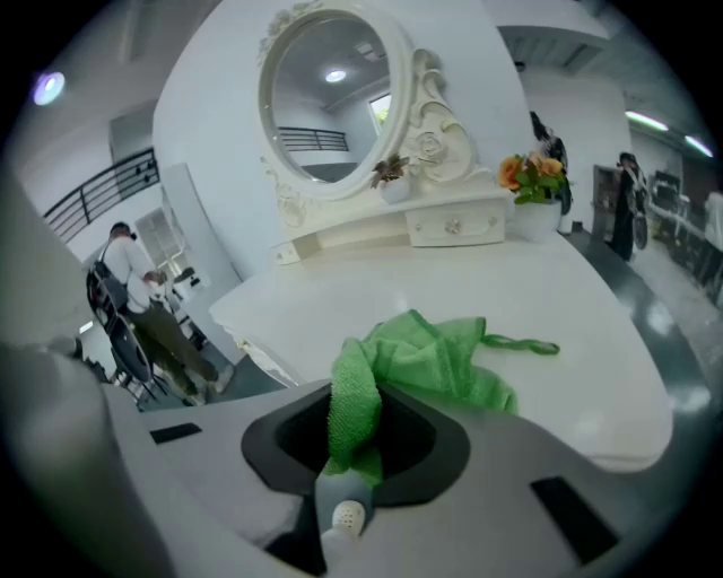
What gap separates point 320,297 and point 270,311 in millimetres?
112

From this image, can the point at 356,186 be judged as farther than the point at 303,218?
No

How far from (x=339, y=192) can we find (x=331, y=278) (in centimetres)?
28.0

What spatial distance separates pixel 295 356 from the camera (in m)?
0.183

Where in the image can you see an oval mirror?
[333,96]

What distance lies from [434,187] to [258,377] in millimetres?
1605

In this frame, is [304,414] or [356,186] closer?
[304,414]

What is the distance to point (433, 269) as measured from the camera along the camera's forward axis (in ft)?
0.791

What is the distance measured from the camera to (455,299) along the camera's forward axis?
17.4cm

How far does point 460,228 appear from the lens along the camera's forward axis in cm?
25.0

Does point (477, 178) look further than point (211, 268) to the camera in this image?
No

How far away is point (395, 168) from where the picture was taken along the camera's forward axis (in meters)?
0.279

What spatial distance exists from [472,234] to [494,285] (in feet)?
0.401

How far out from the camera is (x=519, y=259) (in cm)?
18.9

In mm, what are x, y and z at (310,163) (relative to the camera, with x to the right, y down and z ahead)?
(-170, -424, 463)

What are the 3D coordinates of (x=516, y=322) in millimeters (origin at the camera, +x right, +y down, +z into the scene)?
(138, 26, 121)

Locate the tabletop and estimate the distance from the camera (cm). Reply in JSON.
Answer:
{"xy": [452, 283], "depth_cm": 19.8}

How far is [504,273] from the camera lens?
178 mm

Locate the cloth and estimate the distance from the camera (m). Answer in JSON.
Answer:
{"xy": [424, 362], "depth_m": 0.103}

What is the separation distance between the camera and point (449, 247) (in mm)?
284
